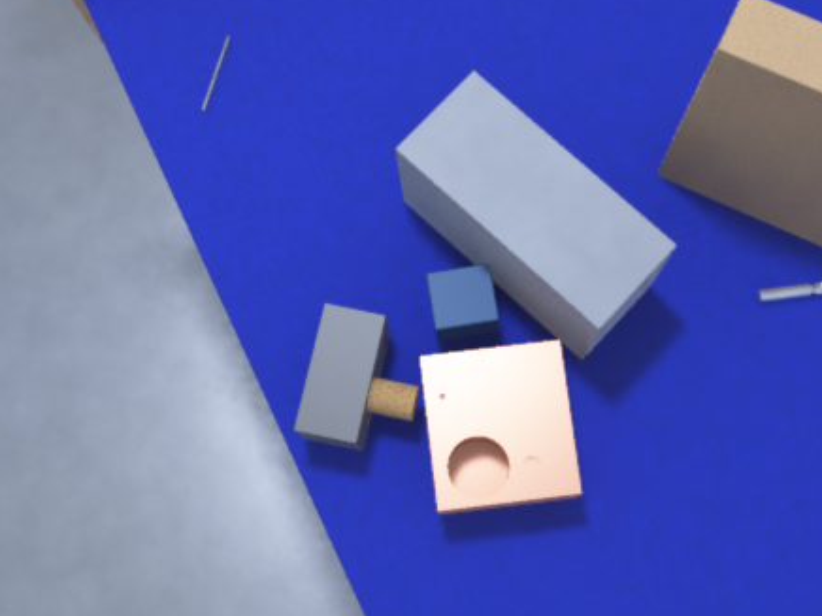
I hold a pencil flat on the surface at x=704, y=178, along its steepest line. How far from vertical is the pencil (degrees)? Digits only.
0
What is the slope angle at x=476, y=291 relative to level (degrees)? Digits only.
0
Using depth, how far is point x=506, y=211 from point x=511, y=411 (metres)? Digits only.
0.159
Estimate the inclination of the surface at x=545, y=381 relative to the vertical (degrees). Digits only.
90
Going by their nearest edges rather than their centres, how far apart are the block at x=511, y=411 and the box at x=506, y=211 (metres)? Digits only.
0.012
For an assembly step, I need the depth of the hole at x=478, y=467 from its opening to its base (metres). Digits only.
0.041
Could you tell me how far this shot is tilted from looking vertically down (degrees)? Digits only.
13
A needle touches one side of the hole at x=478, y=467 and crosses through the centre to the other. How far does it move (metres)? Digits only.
0.049
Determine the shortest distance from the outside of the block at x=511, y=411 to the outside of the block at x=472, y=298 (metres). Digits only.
0.023
